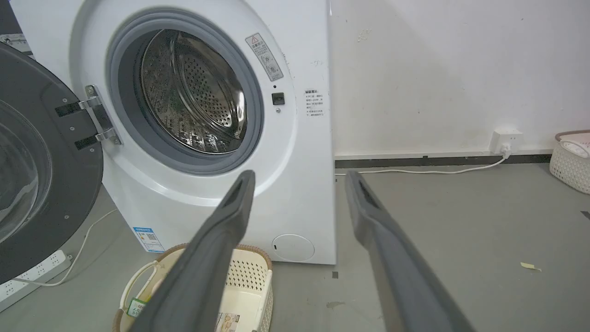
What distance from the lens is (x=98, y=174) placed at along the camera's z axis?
496 mm

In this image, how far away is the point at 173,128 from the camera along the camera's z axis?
630 mm

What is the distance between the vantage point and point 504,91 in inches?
31.44

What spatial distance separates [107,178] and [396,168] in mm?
1025

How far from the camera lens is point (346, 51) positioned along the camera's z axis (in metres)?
0.812

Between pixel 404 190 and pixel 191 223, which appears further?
pixel 404 190

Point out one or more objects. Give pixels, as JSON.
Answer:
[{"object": "power strip", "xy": [28, 276]}]

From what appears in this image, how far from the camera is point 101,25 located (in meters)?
0.403

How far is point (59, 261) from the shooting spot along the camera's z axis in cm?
74.1

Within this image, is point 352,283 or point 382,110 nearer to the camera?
point 352,283

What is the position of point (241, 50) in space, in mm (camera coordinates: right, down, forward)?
(-88, -195, 388)

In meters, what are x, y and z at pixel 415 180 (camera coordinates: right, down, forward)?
(0.502, 0.070, 0.914)

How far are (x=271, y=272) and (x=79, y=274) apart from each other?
0.719 meters

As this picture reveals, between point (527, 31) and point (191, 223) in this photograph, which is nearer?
point (191, 223)

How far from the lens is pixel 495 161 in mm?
912

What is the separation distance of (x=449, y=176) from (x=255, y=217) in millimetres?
818

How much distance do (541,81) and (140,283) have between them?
4.998 feet

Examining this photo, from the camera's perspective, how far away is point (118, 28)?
404 mm
